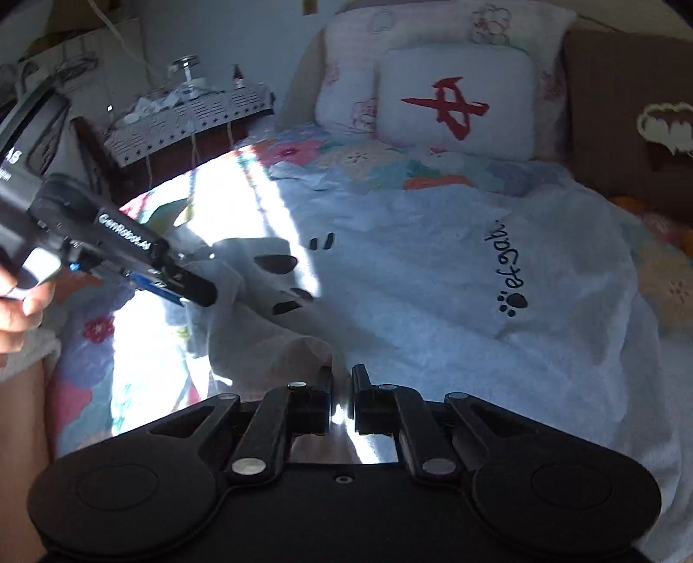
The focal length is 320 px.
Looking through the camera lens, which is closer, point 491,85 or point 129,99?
point 491,85

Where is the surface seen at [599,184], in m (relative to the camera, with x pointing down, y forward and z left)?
(-0.199, 0.399, -0.441)

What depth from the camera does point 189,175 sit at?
25.81 inches

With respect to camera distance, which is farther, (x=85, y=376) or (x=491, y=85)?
(x=491, y=85)

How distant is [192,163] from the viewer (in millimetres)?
1120

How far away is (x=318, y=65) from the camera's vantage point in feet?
2.84

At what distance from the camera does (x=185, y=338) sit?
0.28 metres

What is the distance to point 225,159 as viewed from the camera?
0.70 m

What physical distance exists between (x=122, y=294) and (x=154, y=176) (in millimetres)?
924

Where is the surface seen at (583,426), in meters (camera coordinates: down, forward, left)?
(0.088, 0.167, -0.168)

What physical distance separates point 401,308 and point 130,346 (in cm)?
27.0

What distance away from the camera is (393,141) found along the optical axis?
62.2 cm

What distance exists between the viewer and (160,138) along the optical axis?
3.146 feet

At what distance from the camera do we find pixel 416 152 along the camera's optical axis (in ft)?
1.85

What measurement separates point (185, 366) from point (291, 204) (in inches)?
12.16

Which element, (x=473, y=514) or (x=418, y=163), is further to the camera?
(x=418, y=163)

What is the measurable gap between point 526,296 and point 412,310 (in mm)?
107

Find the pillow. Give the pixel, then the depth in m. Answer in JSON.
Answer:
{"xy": [455, 104], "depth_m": 0.505}
